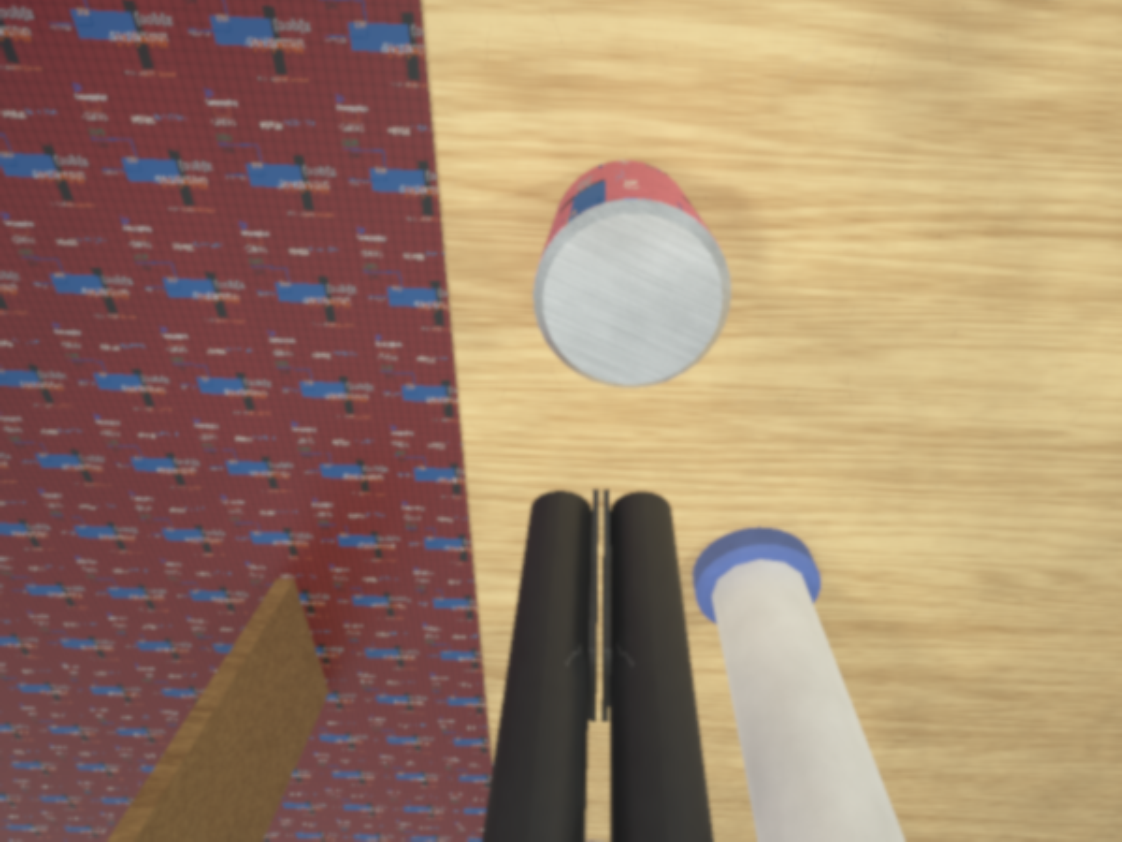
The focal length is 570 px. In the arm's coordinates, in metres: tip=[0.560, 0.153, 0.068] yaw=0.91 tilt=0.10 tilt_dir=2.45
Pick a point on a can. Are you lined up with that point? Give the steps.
Can: pixel (631, 279)
Where the gripper would land: (602, 302)
Error right in the picture: about 0.010 m
Error up in the picture: about 0.009 m
Picture right, in the arm's axes = (cos(yaw), sin(yaw)) = (cos(0.91), sin(0.91)) = (0.614, 0.790)
Picture up, in the arm's axes = (-sin(yaw), cos(yaw)) = (-0.790, 0.614)
Move = error right * picture right + error up * picture up = 0.010 * (0.614, 0.790) + 0.009 * (-0.790, 0.614) = (-0.001, 0.013) m
New position = tip + move = (0.560, 0.153) + (-0.001, 0.013) = (0.559, 0.166) m
Length of the move = sqrt((-0.001)^2 + 0.013^2) = 0.013 m
Lined up (within 0.02 m)? 0.013 < 0.02, so yes
